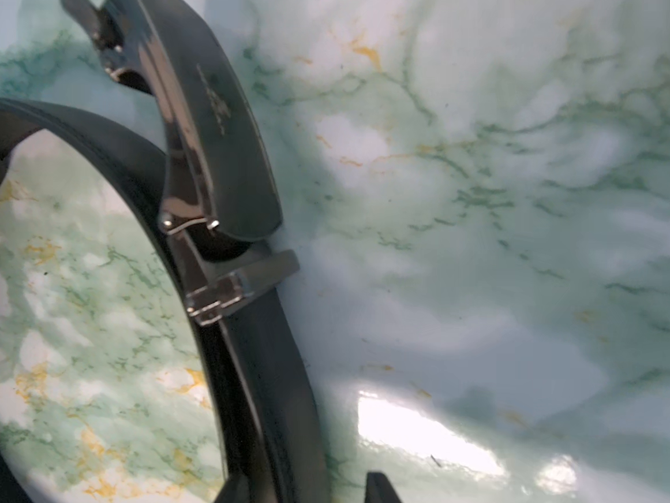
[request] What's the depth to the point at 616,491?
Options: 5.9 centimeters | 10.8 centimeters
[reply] 10.8 centimeters
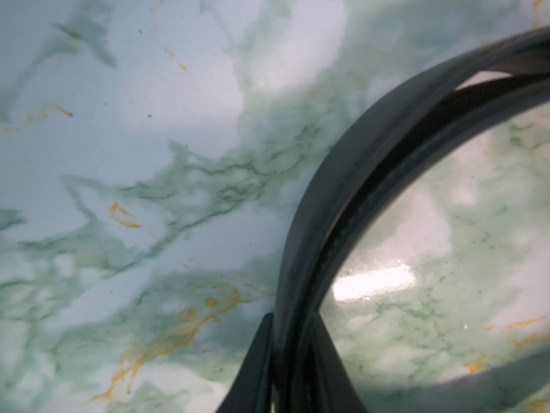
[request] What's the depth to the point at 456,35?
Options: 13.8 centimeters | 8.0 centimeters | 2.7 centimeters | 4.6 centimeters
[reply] 8.0 centimeters
